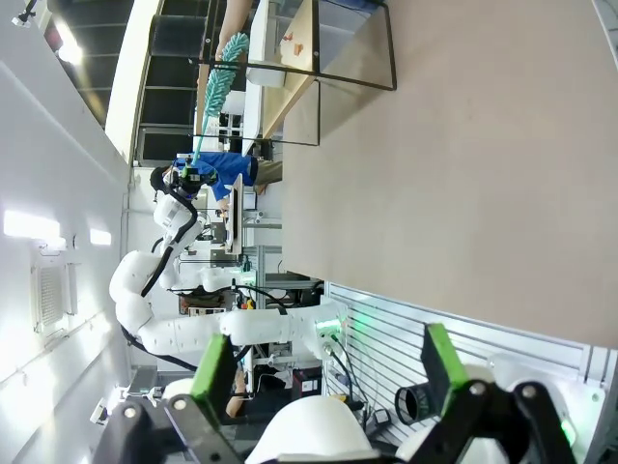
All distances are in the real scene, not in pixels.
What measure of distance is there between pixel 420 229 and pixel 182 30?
27.38 inches

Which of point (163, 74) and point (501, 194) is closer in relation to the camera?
point (501, 194)

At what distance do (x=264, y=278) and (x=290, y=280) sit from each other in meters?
0.266

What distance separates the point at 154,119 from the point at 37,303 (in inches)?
161.56

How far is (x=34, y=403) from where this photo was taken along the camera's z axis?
1.851m

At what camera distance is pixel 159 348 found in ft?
3.138

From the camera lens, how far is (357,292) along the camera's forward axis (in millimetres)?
1022

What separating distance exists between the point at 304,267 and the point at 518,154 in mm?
794

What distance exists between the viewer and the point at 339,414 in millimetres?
358

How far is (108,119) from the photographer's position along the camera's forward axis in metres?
4.902

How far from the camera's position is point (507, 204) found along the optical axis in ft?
1.182

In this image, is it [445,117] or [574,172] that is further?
[445,117]

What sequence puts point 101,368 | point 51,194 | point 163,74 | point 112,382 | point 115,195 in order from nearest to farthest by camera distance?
1. point 51,194
2. point 101,368
3. point 112,382
4. point 115,195
5. point 163,74

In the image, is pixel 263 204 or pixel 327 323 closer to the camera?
pixel 327 323

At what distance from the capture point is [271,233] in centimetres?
359.3

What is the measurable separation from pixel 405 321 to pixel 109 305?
4.832 meters

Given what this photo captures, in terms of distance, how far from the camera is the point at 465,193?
16.89 inches

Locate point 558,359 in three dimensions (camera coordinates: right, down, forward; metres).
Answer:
(0.343, 0.165, 0.373)

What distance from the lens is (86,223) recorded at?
352.9 centimetres

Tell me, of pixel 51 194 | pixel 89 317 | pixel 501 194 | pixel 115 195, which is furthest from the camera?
pixel 115 195

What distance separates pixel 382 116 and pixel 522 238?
0.383 metres

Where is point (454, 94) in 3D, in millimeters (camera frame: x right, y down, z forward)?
(206, -205, 437)

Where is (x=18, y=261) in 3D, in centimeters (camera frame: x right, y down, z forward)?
(-216.8, 16.8, 194.4)
